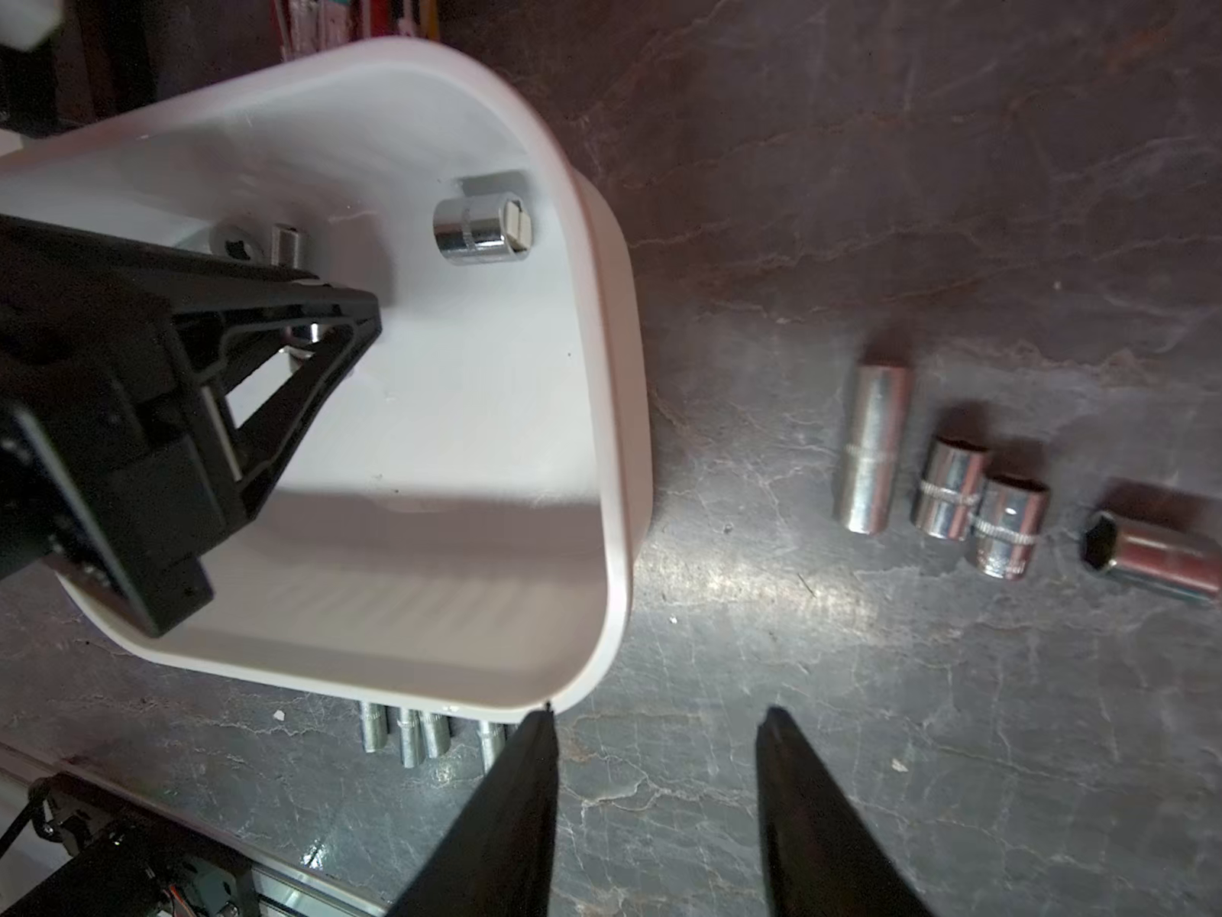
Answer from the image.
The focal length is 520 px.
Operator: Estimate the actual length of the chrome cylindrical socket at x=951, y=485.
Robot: about 1.1 inches
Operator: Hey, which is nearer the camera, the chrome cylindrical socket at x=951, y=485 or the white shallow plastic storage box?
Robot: the chrome cylindrical socket
